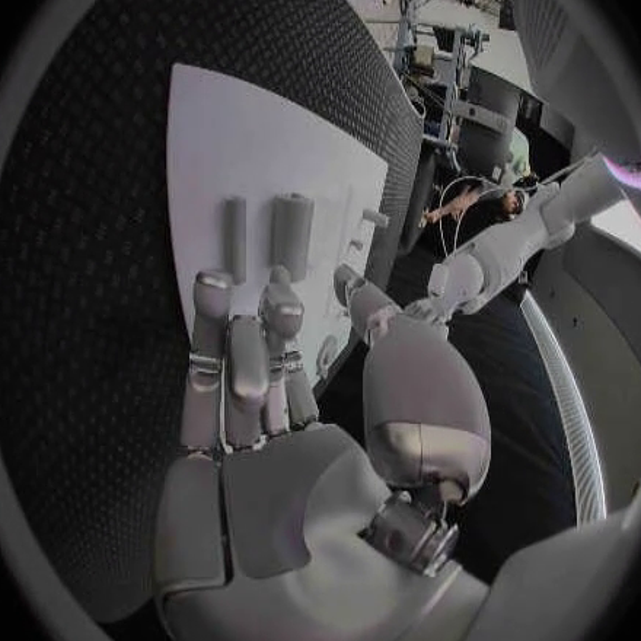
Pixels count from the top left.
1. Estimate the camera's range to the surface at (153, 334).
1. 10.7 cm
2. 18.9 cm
1. 10.7 cm
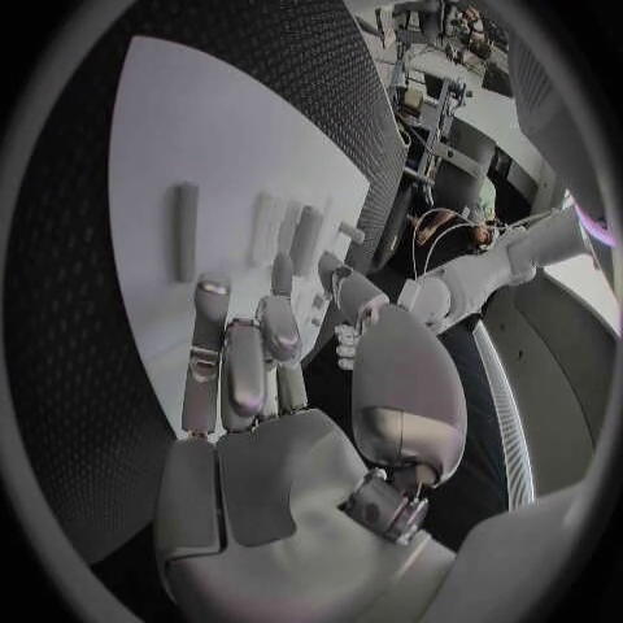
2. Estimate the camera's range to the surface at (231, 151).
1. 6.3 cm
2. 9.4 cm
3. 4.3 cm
2. 9.4 cm
